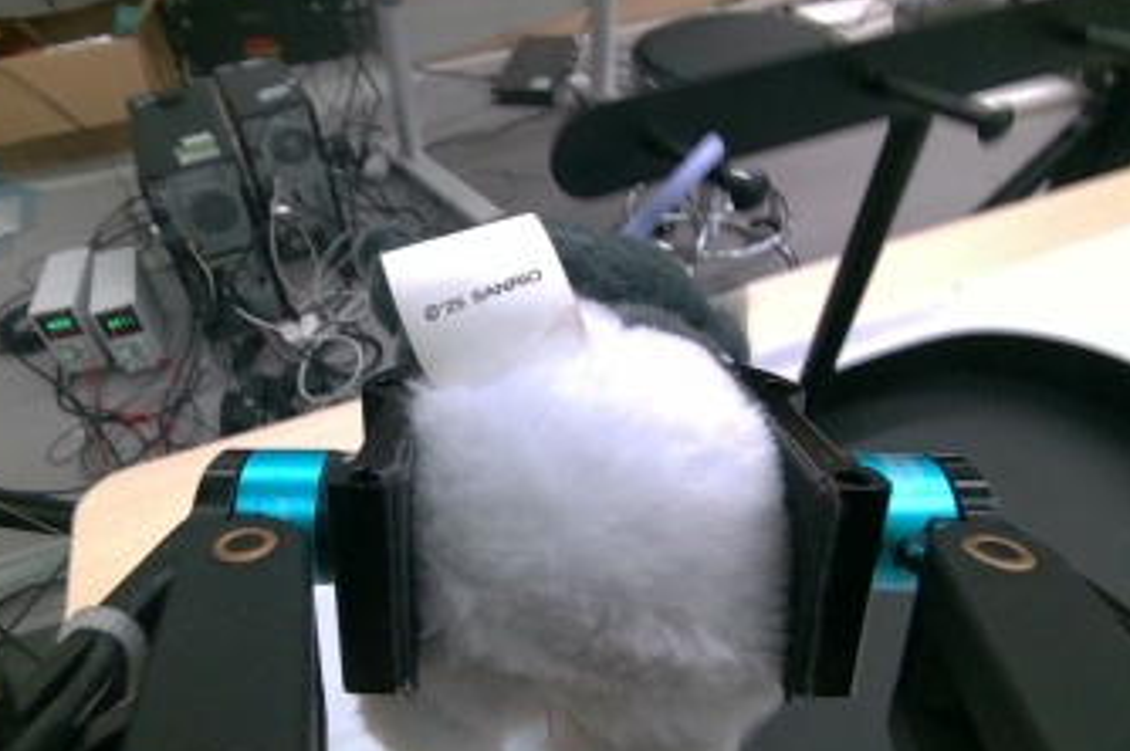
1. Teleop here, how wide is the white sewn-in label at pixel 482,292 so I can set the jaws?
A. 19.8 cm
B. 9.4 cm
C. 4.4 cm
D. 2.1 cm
D. 2.1 cm
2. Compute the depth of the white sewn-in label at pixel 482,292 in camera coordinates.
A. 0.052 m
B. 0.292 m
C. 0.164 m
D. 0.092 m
D. 0.092 m
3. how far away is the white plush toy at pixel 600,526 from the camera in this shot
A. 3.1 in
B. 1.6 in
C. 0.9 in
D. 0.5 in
A. 3.1 in
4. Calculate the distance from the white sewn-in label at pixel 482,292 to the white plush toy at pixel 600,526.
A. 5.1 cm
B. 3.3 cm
B. 3.3 cm
